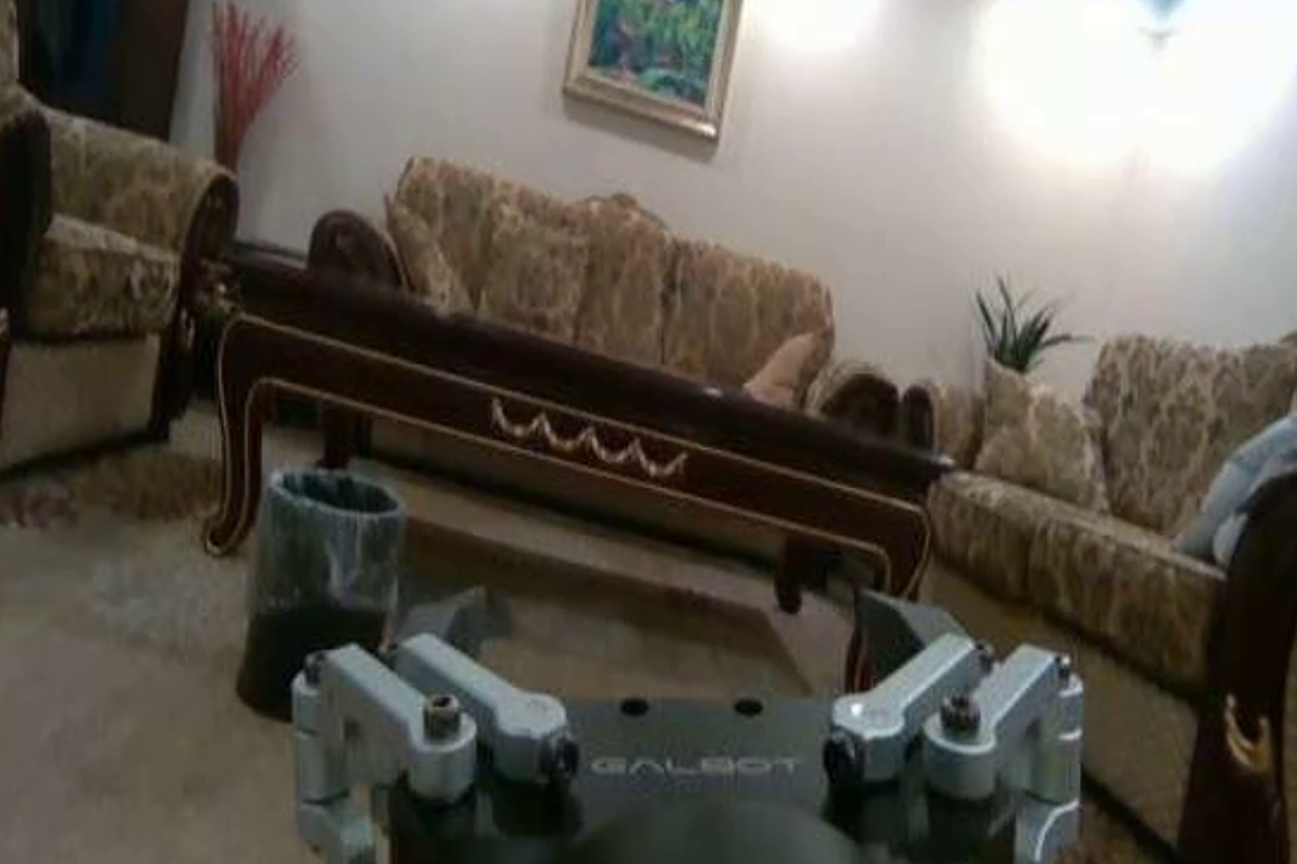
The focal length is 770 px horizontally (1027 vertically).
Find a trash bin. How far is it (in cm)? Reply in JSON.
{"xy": [322, 581], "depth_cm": 117.6}
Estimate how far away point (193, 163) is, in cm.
227.5
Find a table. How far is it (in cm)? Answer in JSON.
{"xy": [579, 412], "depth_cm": 173.8}
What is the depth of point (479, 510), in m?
2.618
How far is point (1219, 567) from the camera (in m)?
1.600
